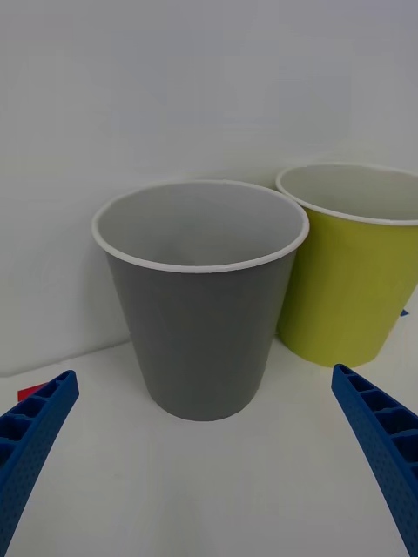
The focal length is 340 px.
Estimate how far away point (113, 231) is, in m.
0.355
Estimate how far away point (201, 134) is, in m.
0.398
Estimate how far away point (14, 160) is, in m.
0.334
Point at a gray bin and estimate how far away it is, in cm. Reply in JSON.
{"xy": [205, 340], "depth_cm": 31.5}
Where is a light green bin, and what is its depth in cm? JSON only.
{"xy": [347, 286], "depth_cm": 38.3}
